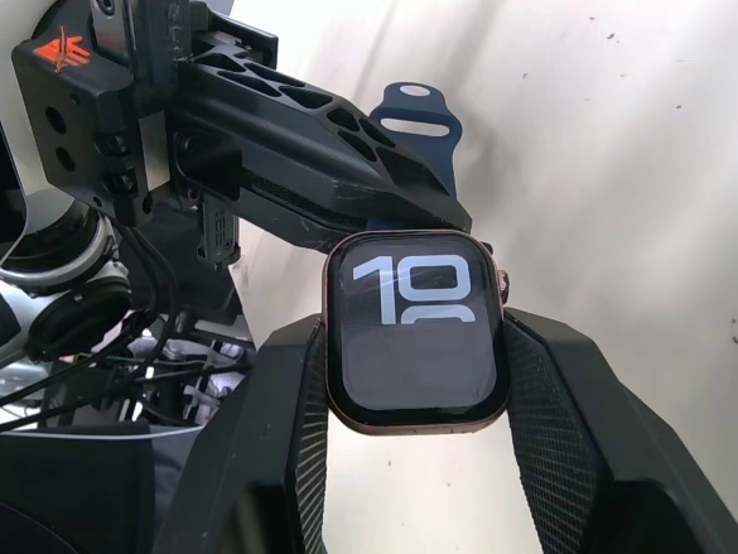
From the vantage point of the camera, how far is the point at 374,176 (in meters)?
0.105

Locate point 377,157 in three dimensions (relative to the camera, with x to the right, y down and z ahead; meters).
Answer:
(0.002, -0.026, 0.108)

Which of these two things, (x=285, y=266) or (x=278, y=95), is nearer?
(x=278, y=95)

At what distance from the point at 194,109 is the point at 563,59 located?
114 mm

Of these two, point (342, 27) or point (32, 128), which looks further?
point (342, 27)

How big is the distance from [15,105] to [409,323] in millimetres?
100

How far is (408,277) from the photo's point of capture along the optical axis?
9.9 centimetres

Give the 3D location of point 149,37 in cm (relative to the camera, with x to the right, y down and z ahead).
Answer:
(-4.6, -5.0, 10.1)

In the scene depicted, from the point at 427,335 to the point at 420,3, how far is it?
0.204m

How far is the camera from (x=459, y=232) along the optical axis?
0.103m

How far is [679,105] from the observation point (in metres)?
0.123

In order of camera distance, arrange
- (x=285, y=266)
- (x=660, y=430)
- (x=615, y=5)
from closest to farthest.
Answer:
1. (x=660, y=430)
2. (x=615, y=5)
3. (x=285, y=266)

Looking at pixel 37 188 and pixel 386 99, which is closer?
pixel 37 188

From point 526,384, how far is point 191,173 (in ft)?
0.289

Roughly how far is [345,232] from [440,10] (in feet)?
0.527

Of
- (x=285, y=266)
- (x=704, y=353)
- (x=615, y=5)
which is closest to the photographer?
(x=704, y=353)

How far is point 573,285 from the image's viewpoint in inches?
5.37

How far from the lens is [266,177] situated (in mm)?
110

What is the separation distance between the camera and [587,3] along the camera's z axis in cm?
15.2

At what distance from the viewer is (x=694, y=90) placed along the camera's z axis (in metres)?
0.120

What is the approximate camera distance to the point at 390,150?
0.365ft

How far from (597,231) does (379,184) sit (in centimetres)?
6.6

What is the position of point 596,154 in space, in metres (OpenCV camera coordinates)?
(0.063, -0.034, 0.139)
